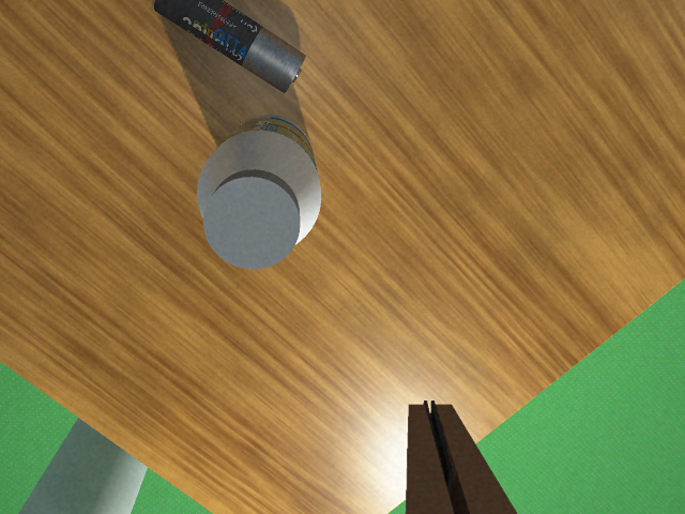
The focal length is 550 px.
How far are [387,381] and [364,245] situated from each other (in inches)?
3.60

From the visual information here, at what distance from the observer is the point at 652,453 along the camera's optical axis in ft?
4.404

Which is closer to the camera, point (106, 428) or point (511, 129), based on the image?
point (511, 129)

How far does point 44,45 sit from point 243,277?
152 millimetres

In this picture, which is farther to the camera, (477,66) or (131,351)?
(131,351)

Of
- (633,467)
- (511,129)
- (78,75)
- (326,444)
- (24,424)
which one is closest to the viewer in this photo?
(78,75)

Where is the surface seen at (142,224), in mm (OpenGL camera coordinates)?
(-109, 18, -298)

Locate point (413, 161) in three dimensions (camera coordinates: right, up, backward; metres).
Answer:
(0.039, 0.052, -0.299)

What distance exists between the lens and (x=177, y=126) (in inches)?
11.13

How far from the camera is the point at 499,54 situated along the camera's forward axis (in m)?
0.284

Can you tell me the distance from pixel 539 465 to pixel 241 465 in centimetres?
117.4

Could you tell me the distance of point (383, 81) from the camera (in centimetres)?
28.4

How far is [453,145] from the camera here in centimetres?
29.7

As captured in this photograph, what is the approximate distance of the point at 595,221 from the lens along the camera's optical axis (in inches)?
12.55

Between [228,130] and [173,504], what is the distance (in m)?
1.228

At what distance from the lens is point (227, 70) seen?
0.276m

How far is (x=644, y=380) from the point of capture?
127.0cm

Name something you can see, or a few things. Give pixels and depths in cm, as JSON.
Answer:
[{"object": "bottle", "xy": [258, 197], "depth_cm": 16.8}, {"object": "battery", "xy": [237, 39], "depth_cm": 25.2}]
